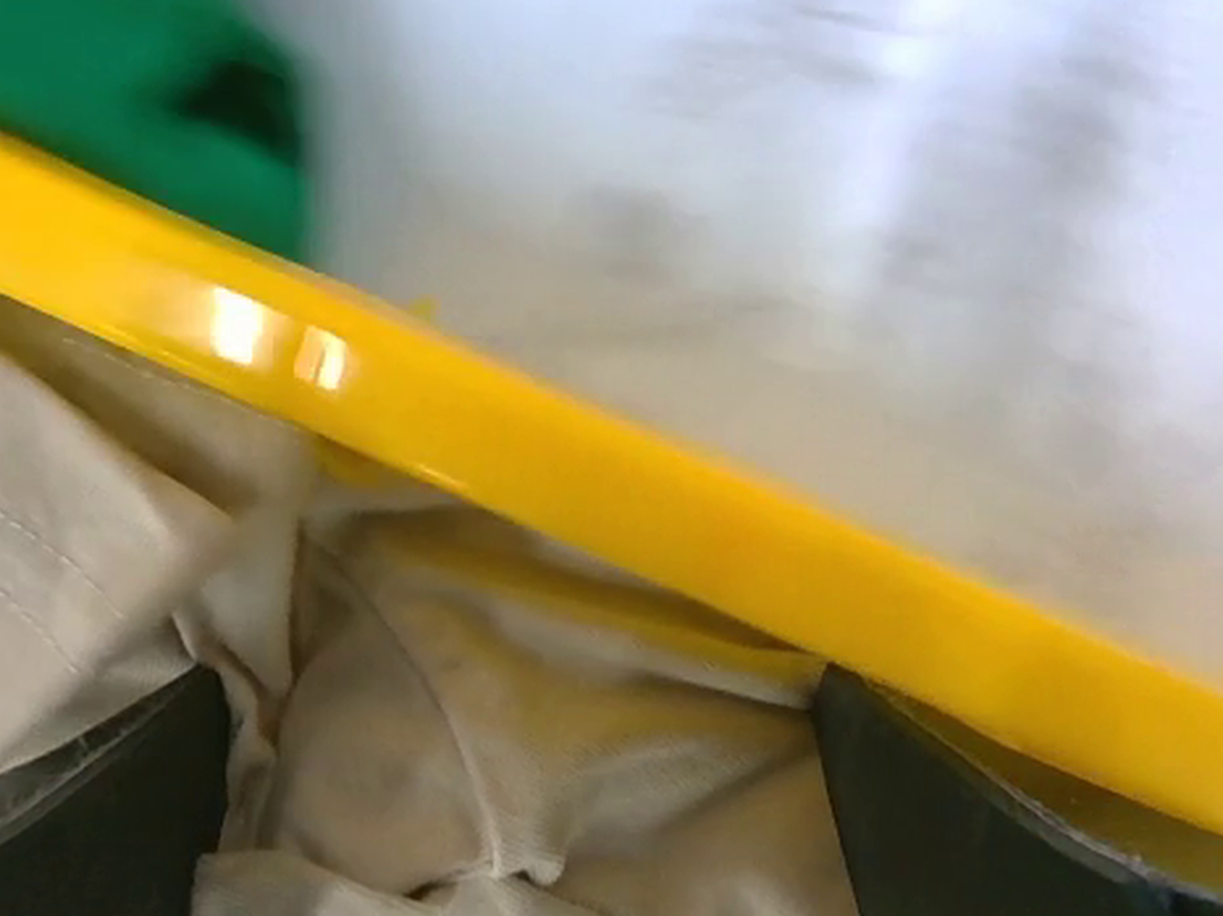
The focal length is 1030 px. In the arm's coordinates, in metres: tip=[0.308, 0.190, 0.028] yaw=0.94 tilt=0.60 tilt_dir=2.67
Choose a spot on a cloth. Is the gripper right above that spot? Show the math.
Cloth: pixel (526, 906)
Spot straight below the gripper: (527, 691)
Error right in the image ≈ 0.002 m
Error up in the image ≈ -0.025 m
Image right, in the arm's axes = (cos(yaw), sin(yaw)) = (cos(0.94), sin(0.94)) = (0.590, 0.808)
Image up, in the arm's axes = (-sin(yaw), cos(yaw)) = (-0.808, 0.590)
Move = error right × image right + error up × image up = 0.002 × (0.590, 0.808) + (-0.025) × (-0.808, 0.590) = (0.021, -0.013) m
New position = tip + move = (0.308, 0.190) + (0.021, -0.013) = (0.329, 0.177) m
Distance to move = √(0.021² + (-0.013)²) = 0.025 m
Lined up (within 0.02 m)? 0.025 ≥ 0.02, so no
